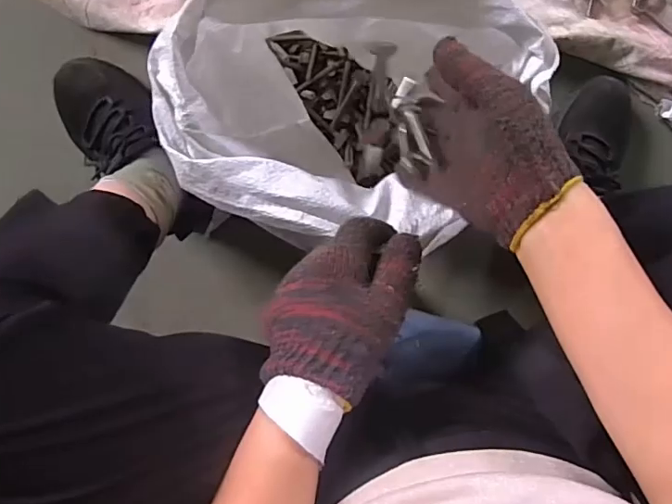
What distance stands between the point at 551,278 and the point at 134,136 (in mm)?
405

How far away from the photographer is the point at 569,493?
0.923 feet

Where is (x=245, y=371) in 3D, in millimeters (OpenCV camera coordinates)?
(-61, 80, 374)

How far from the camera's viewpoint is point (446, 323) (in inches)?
19.87

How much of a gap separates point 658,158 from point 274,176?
48.6 centimetres

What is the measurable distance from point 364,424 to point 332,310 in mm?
89

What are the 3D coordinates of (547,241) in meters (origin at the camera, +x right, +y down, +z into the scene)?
(0.116, -0.007, 0.297)

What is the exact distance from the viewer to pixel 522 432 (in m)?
0.346

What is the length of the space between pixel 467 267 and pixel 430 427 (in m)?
0.297

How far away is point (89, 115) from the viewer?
1.796ft

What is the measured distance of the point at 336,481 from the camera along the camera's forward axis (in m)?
0.341

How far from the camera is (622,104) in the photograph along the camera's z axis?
1.808ft

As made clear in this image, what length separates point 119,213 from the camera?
0.435 meters

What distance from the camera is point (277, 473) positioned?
309mm

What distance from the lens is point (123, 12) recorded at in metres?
0.541

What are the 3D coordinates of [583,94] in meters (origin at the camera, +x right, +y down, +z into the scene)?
(0.265, -0.176, 0.559)
